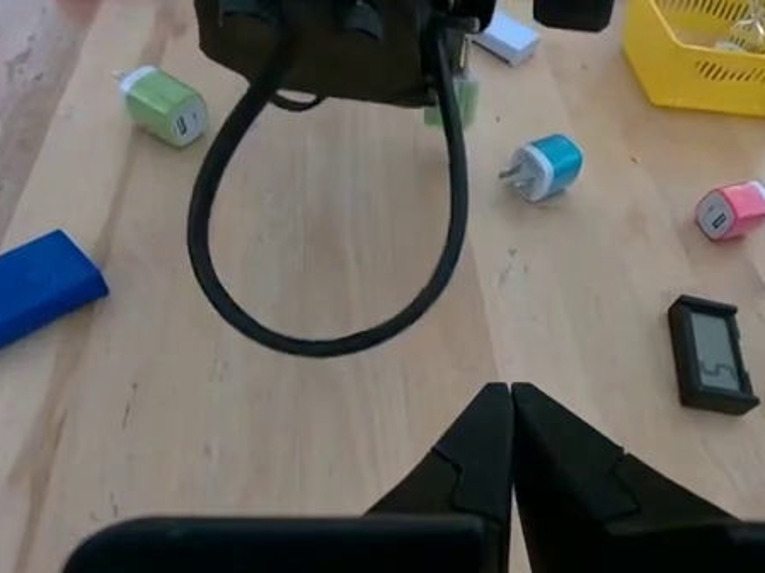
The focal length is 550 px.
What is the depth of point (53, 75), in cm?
33.1
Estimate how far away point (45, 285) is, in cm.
23.5
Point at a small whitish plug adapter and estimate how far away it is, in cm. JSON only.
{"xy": [510, 40], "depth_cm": 42.9}
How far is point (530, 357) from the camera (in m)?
0.283
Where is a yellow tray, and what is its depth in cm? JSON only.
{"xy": [702, 77], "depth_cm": 42.0}
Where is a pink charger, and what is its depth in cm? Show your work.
Location: (736, 205)
Edges: (726, 186), (748, 230)
Span in pixels = √((748 − 726)² + (230 − 186)²) = 49 px
Physical span ≈ 3.2 cm
Distance = focal length × physical span ÷ span in pixels = 550 × 3.2 ÷ 49 = 35.9 cm
